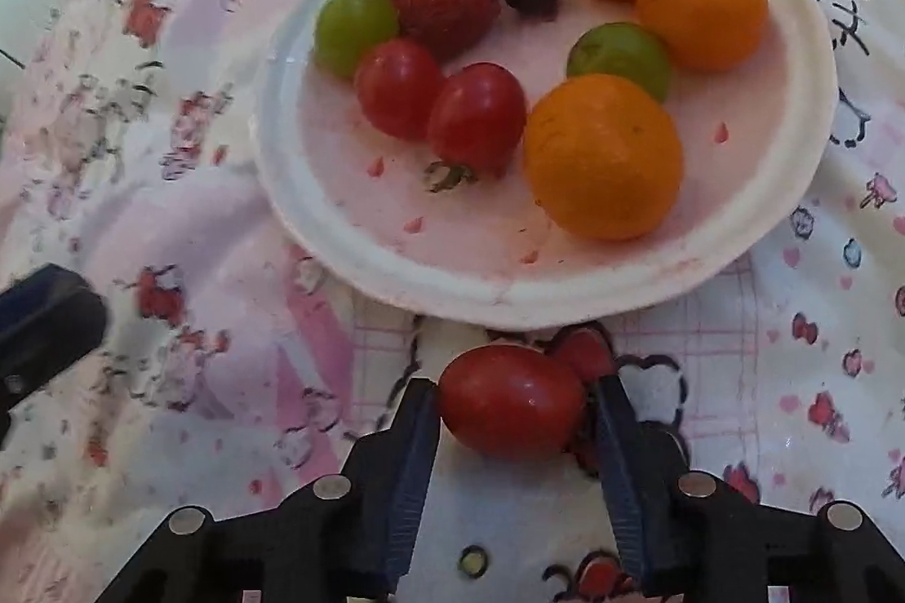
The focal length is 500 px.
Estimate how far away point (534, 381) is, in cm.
11.5
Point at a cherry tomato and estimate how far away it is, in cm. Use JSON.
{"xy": [396, 81], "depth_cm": 15.0}
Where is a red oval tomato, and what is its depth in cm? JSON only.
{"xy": [509, 401], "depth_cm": 11.3}
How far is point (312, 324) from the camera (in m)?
0.148
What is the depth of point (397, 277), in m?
0.130
